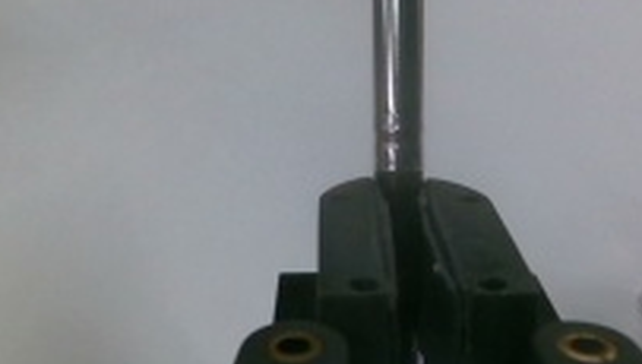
In terms of distance to the camera, which is greater: the slim makeup brush located at x=400, y=4 or pixel x=112, y=280? Reply in plain English.
Pixel x=112, y=280 is further away.

Does pixel x=4, y=20 or pixel x=561, y=93 sit farther from the camera? Reply in plain English.
Farther: pixel x=4, y=20

Could you tell me how far apart pixel x=109, y=106 and pixel x=112, y=280 really are (m)? Reply in plain English.
That's roughly 0.114 m.

Does pixel x=520, y=295 or pixel x=574, y=182 sit farther from the camera? Reply in plain English.
It would be pixel x=574, y=182.

